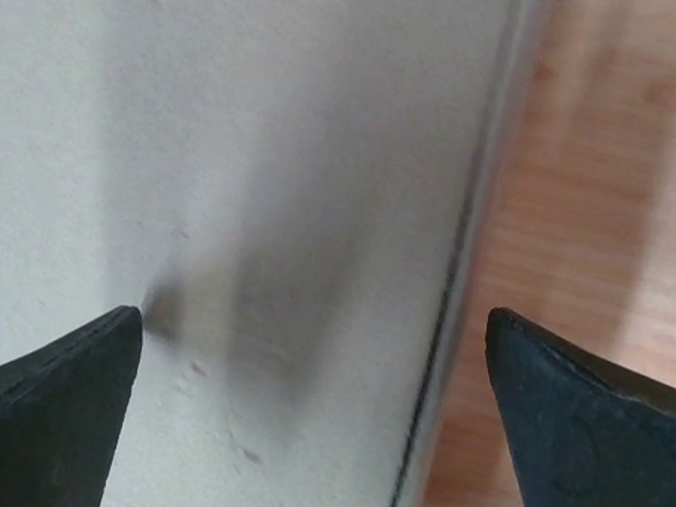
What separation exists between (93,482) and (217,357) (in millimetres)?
40

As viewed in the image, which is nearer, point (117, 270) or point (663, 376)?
point (117, 270)

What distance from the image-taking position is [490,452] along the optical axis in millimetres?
200

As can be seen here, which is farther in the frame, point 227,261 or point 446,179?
point 227,261

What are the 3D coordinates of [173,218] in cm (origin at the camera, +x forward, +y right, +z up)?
(14.0, -4.0, 0.9)

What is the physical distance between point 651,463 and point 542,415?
3.7 cm

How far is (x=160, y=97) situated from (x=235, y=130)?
2.0 cm

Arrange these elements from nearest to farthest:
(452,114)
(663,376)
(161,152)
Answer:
(452,114) < (161,152) < (663,376)

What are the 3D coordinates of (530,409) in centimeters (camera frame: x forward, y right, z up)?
(12.3, 4.0, -3.3)

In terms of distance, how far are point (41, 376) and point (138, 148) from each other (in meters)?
0.062

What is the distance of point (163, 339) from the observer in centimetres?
15.1

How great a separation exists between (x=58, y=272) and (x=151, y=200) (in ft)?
0.130

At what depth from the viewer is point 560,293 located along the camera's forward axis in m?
0.179

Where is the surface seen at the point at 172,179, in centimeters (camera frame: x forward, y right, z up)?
(13.7, -4.0, 1.8)

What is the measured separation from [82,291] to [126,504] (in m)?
0.065

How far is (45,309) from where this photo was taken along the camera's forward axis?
0.531 feet

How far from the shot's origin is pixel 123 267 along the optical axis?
0.149 m

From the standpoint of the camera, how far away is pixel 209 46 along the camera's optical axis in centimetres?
12.5

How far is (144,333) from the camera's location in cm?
15.2

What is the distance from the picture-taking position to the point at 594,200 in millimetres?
168

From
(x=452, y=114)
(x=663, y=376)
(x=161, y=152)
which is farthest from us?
(x=663, y=376)

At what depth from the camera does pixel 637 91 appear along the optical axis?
0.158 m

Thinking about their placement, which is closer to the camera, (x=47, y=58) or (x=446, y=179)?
(x=446, y=179)
